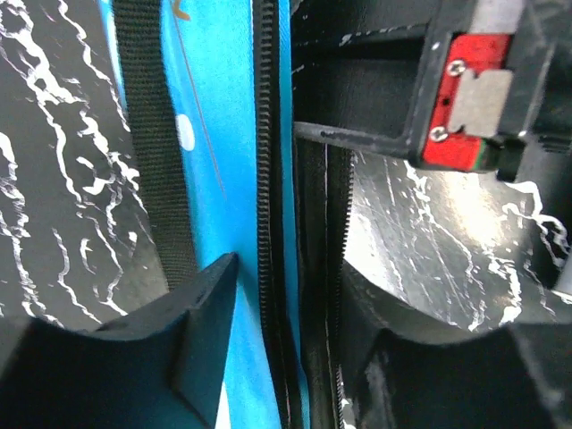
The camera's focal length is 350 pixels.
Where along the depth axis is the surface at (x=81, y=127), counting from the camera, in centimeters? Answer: Around 26.8cm.
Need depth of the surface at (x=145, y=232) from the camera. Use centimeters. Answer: Around 27.1cm.
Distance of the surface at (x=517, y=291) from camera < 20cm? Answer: No.
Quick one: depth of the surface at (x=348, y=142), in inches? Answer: Around 3.7in.
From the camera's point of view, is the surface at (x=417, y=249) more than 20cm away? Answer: Yes.
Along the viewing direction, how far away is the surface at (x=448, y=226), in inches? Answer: Around 10.9in.
